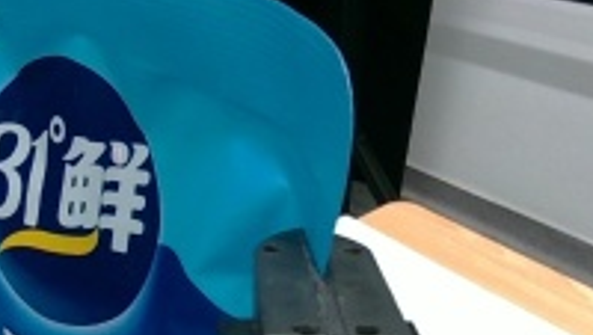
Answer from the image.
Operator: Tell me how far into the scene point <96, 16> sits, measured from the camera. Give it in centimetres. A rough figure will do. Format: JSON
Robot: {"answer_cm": 15}
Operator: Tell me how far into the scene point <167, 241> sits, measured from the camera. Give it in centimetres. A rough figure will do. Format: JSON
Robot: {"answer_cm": 14}
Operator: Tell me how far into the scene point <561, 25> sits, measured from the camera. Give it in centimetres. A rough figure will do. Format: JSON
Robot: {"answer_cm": 147}
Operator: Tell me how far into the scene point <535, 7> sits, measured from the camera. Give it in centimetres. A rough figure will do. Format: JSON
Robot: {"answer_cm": 150}
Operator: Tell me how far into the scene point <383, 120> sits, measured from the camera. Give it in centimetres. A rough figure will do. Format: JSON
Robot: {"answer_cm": 157}
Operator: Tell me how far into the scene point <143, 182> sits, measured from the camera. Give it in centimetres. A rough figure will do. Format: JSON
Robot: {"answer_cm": 15}
